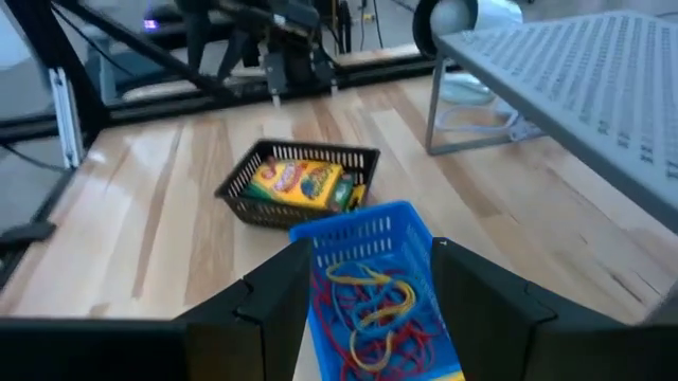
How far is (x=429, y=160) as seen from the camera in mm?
462

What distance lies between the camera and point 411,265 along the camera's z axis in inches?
12.85

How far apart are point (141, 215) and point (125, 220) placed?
1.8 cm

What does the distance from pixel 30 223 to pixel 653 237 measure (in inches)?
26.96

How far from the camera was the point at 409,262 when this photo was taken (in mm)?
330

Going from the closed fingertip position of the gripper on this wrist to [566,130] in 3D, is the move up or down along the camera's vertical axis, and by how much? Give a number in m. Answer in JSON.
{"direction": "up", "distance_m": 0.059}

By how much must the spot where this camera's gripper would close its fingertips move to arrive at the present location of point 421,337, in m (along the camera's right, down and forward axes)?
(0.055, 0.097, 0.163)

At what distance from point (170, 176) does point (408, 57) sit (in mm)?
508

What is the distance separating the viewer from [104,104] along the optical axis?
1.910 ft

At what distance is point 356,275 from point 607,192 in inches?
12.26

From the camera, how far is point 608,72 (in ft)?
0.921

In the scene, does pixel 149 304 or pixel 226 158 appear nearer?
pixel 149 304

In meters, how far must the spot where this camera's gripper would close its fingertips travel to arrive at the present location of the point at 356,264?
0.224

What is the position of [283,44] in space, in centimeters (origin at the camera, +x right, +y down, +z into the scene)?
(-9.6, -25.3, 59.1)

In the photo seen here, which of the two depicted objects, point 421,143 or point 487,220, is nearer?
point 487,220

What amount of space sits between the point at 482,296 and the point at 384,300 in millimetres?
228

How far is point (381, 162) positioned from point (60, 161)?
494mm

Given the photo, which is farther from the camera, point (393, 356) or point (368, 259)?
point (368, 259)

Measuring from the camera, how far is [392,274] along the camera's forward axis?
31.9 cm

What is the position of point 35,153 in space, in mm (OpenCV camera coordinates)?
(-497, -62, 559)

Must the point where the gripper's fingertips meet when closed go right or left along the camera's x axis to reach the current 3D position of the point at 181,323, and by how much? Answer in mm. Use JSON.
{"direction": "left", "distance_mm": 28}

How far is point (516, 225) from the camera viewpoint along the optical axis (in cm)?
36.5

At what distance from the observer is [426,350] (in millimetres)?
267

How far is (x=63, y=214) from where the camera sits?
43.1 centimetres

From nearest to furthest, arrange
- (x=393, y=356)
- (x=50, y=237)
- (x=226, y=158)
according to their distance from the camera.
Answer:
(x=393, y=356) → (x=50, y=237) → (x=226, y=158)

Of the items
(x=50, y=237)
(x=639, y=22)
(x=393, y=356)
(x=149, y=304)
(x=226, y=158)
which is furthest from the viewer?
(x=226, y=158)

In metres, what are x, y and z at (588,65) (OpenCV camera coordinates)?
(0.216, -0.110, 0.294)
